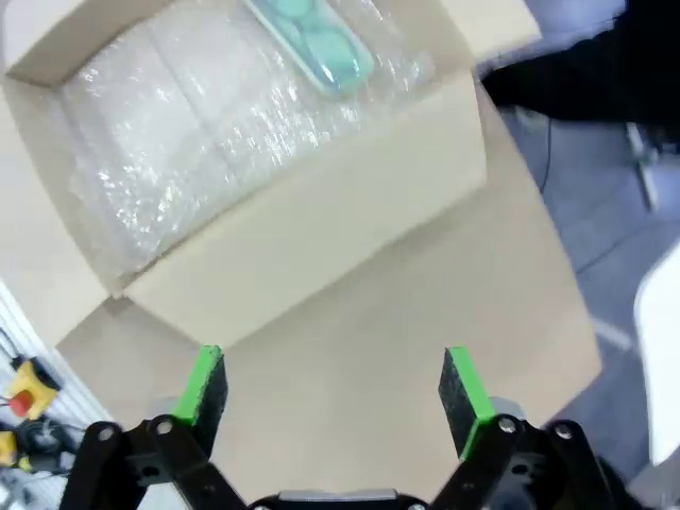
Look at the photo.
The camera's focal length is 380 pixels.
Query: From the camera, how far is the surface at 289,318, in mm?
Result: Measured from the camera, the surface at 289,318 is 408mm away.
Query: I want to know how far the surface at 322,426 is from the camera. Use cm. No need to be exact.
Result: The distance between the lens and the surface at 322,426 is 44cm.
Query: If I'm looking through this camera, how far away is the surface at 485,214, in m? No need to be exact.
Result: The camera is separated from the surface at 485,214 by 0.41m.
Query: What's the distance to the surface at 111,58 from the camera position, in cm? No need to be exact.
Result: The camera sees the surface at 111,58 at a depth of 32cm.
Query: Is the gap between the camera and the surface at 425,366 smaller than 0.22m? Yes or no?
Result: No.
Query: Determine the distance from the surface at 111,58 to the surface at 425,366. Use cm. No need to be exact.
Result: As the crow flies, the surface at 111,58 to the surface at 425,366 is 50cm.
